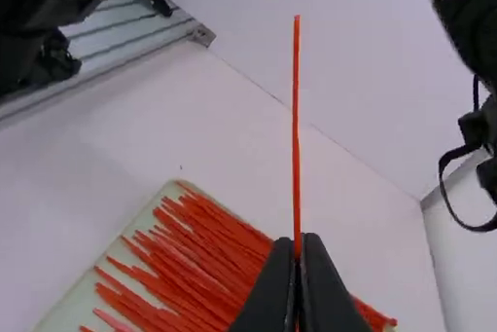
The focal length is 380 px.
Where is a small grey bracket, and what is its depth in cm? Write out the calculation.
Location: (200, 34)
Opposite edges: (192, 29), (210, 43)
Span in the image = sqrt((210 - 192)^2 + (43 - 29)^2) = 23 px
Physical span ≈ 4.9 cm
Depth = focal length * physical span / span in the image = 380 * 4.9 / 23 = 81.0 cm
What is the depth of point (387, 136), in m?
0.86
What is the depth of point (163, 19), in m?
0.74
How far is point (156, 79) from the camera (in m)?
0.64
